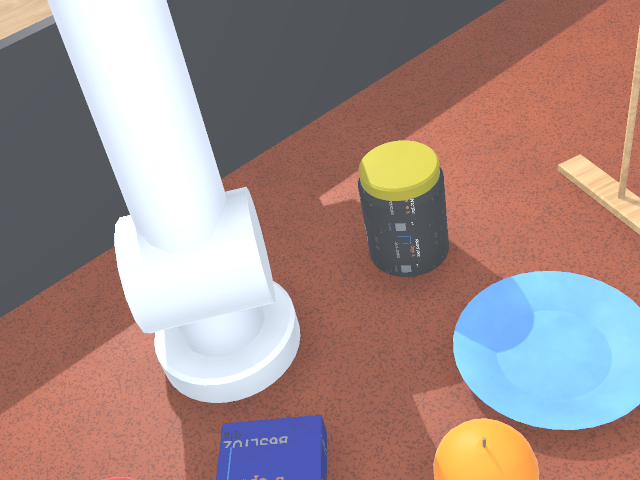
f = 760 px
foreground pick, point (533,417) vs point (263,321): Point (533,417).
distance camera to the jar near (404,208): 684 mm.
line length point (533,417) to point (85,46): 435 mm.
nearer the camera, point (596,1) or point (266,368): Point (266,368).
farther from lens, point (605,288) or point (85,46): Point (605,288).
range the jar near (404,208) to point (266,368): 188 mm.
